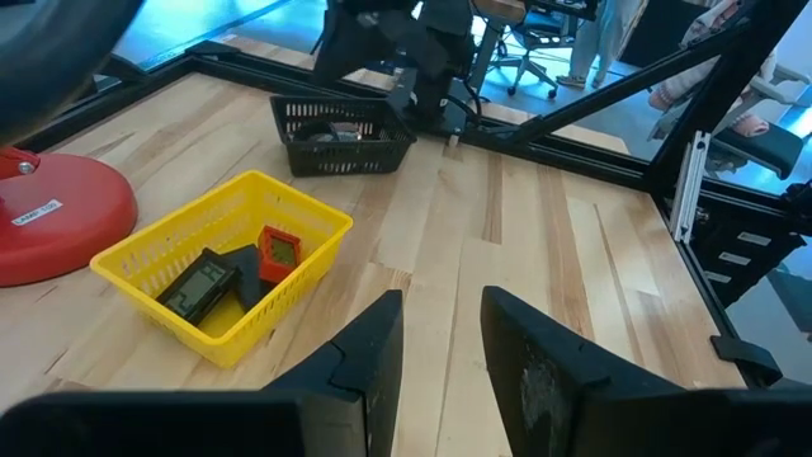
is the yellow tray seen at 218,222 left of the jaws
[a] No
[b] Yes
b
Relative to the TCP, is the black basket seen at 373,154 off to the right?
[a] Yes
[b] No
b
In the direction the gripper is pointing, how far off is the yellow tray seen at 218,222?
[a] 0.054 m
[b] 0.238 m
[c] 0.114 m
b
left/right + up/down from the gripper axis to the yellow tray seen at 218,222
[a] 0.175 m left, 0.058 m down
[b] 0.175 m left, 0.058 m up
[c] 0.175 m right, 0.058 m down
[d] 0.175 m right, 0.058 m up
a
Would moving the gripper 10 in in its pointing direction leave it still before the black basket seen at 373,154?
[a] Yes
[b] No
a
